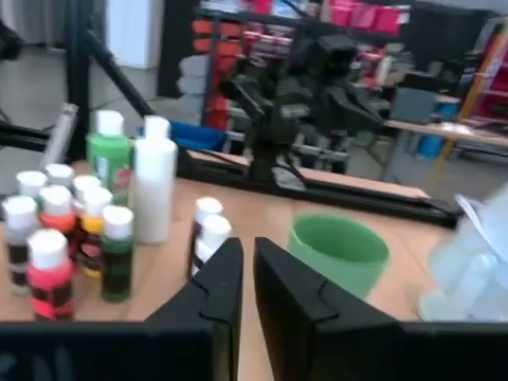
Taking x as the pixel column, increasing rightward, which object would argmin over x return: the larger white bottle at x=156, y=148 or the white cap at x=48, y=242? Answer: The white cap
Would pulling the larger white bottle at x=156, y=148 to the right bring it closer to the centre of the photo? Answer: Yes
Suppose a hand presses on the camera-view right side of the white cap at x=48, y=242 and shoves it sideways; will the white cap at x=48, y=242 go toward the gripper or away from the gripper? Answer: Away from the gripper
Would the larger white bottle at x=156, y=148 need a longer hook than the red paint bottle at x=50, y=266 to pull it in to the camera? Answer: Yes
If two balls were rolled at equal speed straight from the camera, one to the white cap at x=48, y=242 and one to the larger white bottle at x=156, y=148, which object would be hit later, the larger white bottle at x=156, y=148 or the white cap at x=48, y=242? Answer: The larger white bottle
